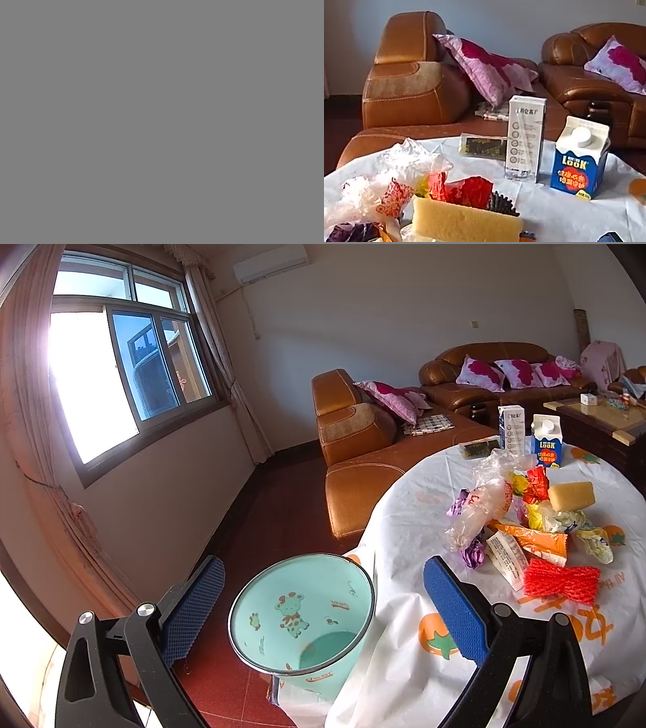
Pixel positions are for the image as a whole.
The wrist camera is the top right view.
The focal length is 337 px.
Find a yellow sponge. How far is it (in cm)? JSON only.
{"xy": [464, 223], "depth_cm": 26.7}
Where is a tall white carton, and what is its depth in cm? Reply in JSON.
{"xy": [526, 139], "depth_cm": 51.2}
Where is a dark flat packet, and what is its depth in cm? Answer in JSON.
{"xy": [484, 147], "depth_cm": 60.9}
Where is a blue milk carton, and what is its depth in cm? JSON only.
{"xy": [581, 158], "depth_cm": 47.3}
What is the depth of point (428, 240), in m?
0.281
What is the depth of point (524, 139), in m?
0.513
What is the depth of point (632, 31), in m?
2.439
